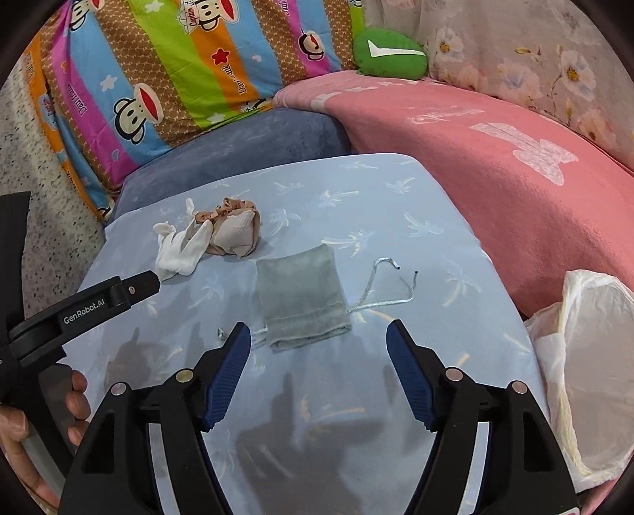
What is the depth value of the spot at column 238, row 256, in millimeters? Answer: approximately 266 mm
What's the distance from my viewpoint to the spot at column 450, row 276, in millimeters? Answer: approximately 208 mm
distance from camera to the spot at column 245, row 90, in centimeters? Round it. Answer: approximately 73 cm
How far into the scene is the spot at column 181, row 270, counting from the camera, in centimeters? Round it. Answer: approximately 25 cm
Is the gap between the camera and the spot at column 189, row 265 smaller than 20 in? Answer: yes
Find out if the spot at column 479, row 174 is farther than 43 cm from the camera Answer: no
